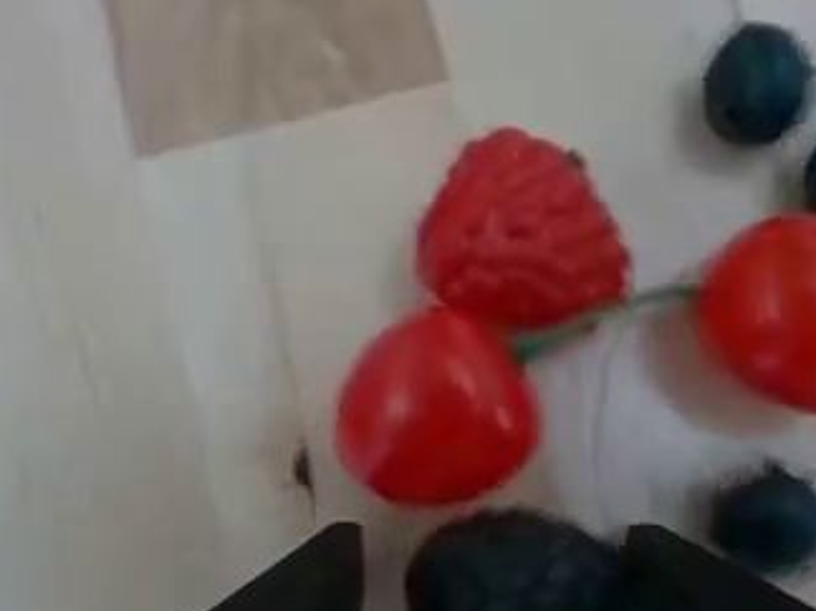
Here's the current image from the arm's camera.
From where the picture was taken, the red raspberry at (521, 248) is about 94mm away.
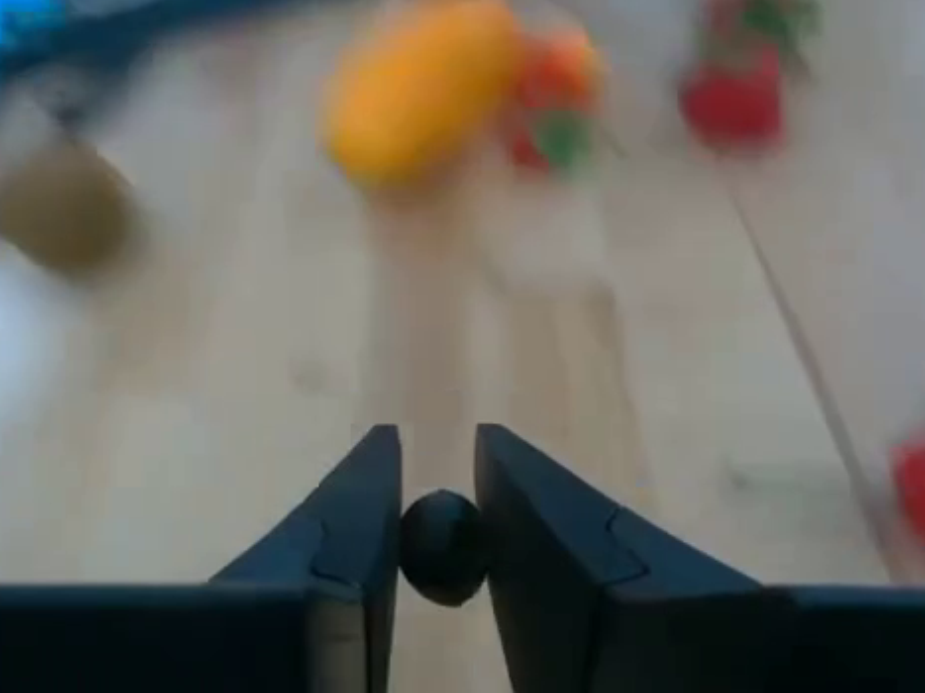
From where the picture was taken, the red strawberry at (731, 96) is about 213mm away.
